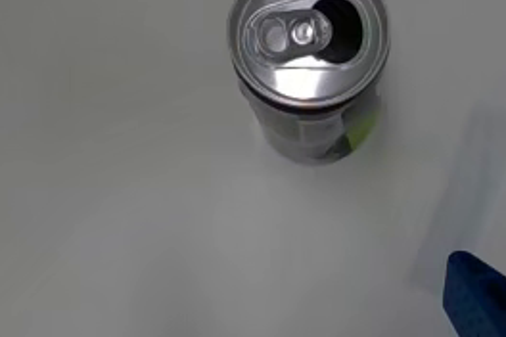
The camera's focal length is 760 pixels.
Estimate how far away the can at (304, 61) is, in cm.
24.2
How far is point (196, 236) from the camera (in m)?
0.333
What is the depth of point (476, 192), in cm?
31.4
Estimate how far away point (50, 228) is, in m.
0.348
